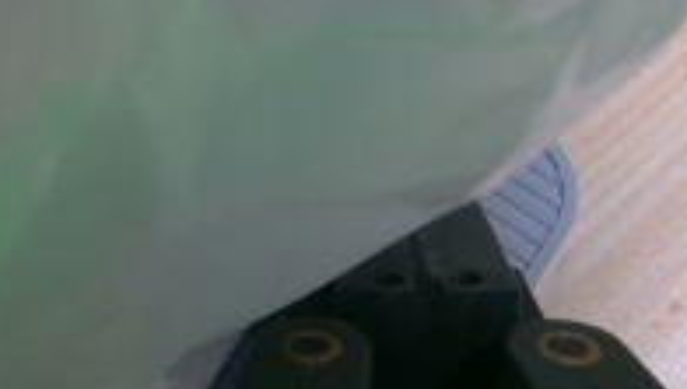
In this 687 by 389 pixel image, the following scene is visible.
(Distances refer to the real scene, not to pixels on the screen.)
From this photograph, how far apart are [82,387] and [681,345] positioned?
0.09 m

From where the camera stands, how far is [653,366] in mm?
111

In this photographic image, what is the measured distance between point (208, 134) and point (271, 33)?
0.80 inches

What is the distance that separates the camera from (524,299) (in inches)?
3.20

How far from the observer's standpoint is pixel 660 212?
119 millimetres

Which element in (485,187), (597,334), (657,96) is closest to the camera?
(597,334)

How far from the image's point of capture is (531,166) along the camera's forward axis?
117 millimetres

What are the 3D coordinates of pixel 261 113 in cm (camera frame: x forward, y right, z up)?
(12.2, -1.3, 1.3)

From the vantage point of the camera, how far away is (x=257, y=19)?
127 millimetres

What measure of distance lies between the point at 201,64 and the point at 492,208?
5.3 cm

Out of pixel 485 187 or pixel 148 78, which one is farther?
pixel 148 78

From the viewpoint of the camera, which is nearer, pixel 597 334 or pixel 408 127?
pixel 597 334

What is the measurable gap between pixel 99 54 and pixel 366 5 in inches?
1.80

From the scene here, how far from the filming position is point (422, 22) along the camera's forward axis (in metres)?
0.12

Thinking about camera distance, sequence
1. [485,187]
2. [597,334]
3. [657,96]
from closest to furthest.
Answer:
1. [597,334]
2. [485,187]
3. [657,96]

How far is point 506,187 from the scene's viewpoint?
11.3 cm

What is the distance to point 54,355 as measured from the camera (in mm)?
113

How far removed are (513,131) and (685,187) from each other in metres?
0.03

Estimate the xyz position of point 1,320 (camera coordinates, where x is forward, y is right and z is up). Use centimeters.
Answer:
(11.4, -5.2, -1.9)

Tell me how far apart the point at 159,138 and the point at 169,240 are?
0.058ft

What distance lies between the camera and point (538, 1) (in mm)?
121

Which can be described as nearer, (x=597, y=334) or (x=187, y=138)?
(x=597, y=334)

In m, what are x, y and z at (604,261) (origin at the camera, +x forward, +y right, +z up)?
(0.118, 0.040, -0.010)
